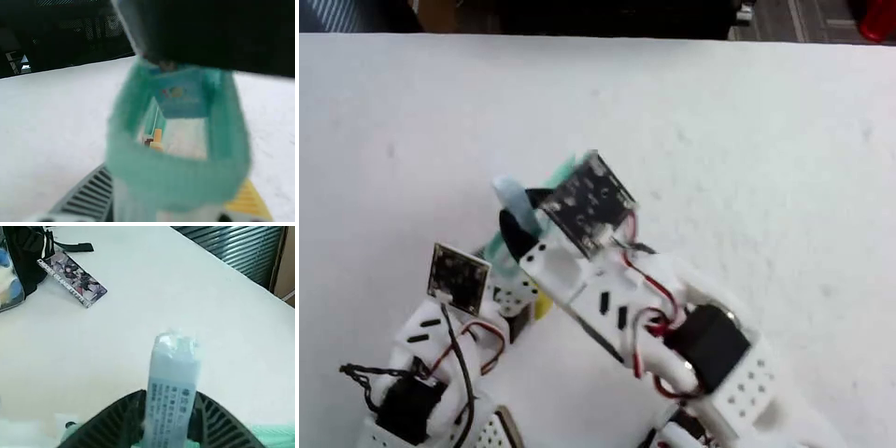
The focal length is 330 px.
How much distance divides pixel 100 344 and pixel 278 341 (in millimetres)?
268

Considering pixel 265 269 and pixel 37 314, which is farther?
pixel 265 269

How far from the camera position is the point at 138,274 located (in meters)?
0.59

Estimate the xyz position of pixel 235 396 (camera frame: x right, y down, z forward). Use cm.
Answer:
(11.3, 7.6, 41.4)

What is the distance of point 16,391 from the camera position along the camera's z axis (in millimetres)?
407

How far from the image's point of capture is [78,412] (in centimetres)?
38.9

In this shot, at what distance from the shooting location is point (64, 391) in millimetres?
409

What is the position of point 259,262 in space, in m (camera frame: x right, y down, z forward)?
(0.464, -0.307, 1.331)

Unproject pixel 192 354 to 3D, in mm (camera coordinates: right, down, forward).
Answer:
(16, 6, 117)

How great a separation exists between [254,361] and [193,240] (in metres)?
0.66

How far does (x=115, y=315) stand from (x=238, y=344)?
192 mm

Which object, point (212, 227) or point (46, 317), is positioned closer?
point (46, 317)

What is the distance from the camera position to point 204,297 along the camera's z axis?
0.56 m

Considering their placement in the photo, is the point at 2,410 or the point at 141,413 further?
the point at 2,410

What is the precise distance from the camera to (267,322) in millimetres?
519

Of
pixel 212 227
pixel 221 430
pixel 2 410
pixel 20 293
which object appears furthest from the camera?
pixel 212 227

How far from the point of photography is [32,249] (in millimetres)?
491

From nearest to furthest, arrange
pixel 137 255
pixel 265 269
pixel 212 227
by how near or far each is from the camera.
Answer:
pixel 137 255
pixel 212 227
pixel 265 269

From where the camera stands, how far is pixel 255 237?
3.995ft

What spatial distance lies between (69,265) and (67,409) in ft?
0.82

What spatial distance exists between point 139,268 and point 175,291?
92 millimetres

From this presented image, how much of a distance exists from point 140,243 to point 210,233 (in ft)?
1.57

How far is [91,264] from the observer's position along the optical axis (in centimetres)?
60.8
